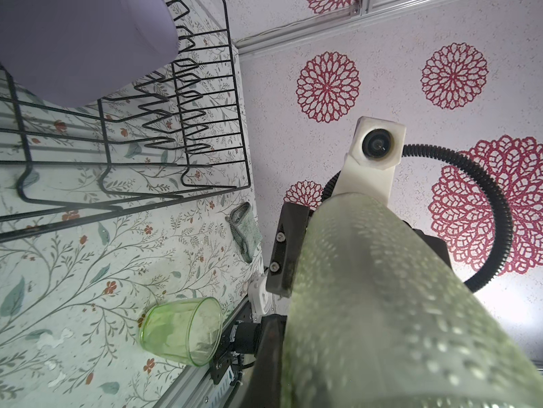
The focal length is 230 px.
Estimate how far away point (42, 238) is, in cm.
23.1
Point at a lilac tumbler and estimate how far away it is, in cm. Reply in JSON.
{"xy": [73, 48], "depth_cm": 18.7}
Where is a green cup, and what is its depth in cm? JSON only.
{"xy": [182, 325], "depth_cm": 30.1}
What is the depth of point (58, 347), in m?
0.24
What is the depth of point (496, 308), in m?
0.70
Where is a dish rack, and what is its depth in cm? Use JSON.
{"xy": [159, 136], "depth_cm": 39.2}
